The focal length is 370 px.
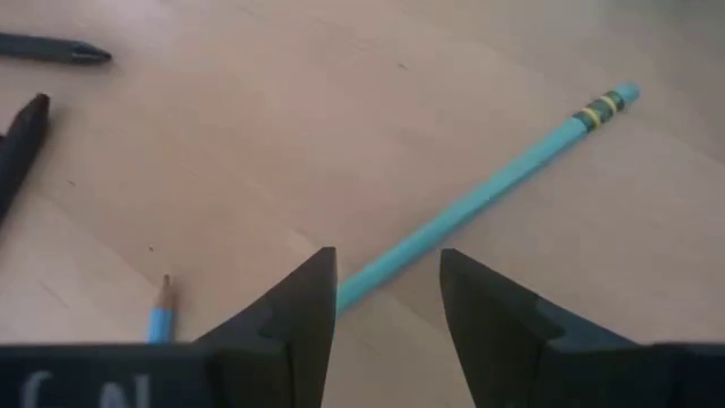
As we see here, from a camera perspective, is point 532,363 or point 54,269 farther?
point 54,269

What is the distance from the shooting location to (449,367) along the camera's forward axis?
0.389 feet

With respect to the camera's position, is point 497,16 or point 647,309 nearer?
point 647,309

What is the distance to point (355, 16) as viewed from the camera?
0.469 ft

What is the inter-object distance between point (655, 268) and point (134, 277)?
0.604ft

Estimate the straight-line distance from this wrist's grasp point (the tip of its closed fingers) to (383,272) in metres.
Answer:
0.016

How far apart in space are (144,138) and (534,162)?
15.2cm

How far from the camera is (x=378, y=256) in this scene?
0.127 metres

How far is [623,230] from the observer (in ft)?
0.381

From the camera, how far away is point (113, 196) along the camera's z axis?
0.149 meters

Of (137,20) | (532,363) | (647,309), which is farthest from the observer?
(137,20)

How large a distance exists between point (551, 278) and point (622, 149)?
0.049 metres

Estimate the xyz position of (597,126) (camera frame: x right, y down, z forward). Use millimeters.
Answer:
(80, -27, 122)

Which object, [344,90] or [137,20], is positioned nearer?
[344,90]

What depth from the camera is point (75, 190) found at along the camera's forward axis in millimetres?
152

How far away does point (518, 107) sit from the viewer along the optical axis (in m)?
0.127

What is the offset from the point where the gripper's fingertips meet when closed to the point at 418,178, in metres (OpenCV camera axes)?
(0.010, -0.028, 0.020)

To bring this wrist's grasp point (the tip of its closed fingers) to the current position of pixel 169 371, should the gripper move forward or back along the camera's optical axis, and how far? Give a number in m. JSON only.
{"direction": "back", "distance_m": 0.074}

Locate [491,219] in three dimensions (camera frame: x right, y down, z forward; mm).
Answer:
(44, 5, 123)

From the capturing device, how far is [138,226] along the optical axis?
14.5 centimetres

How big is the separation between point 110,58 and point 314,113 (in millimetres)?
99

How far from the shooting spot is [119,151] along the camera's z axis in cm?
15.1

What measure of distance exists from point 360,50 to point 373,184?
5.3 cm

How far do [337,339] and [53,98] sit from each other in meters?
0.164

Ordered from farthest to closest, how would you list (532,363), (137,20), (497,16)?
(137,20)
(497,16)
(532,363)

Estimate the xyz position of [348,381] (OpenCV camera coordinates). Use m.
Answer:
(-0.005, 0.060, 0.123)

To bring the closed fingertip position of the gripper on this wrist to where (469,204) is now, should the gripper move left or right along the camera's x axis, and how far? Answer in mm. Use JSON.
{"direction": "right", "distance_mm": 26}
